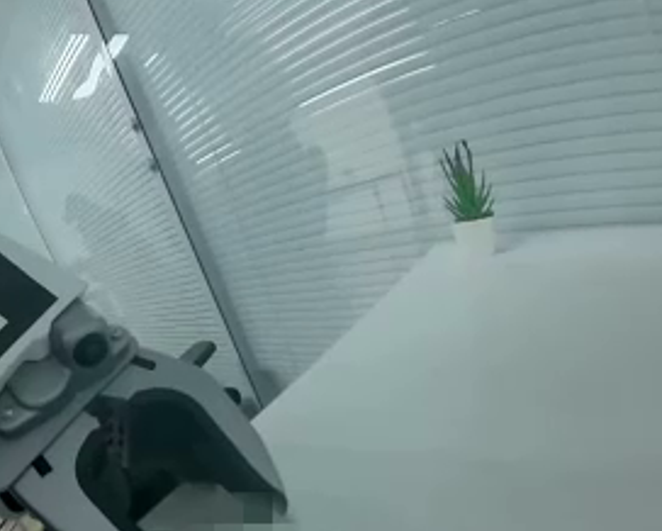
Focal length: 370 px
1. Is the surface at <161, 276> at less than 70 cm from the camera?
no
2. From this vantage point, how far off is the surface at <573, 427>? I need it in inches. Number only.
7.0
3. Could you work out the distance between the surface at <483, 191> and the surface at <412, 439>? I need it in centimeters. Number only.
37.7
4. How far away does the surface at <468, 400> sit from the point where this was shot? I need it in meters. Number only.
0.225
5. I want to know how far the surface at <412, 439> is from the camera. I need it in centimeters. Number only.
20.2
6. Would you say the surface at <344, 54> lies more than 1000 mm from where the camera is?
no
